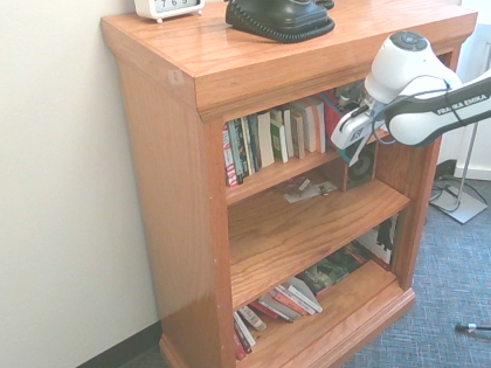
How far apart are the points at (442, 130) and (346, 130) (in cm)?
21.4
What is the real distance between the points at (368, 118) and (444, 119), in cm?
21.2
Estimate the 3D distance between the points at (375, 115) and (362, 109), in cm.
2.9
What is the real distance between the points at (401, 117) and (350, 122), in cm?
15.4
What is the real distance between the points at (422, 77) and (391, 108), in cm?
9.4
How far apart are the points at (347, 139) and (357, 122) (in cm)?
4.3
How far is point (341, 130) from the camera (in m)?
0.932
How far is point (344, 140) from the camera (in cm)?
94.5
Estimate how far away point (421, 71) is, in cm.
84.9
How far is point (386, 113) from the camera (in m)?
0.824
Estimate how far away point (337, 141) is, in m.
0.960
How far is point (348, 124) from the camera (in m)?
0.927
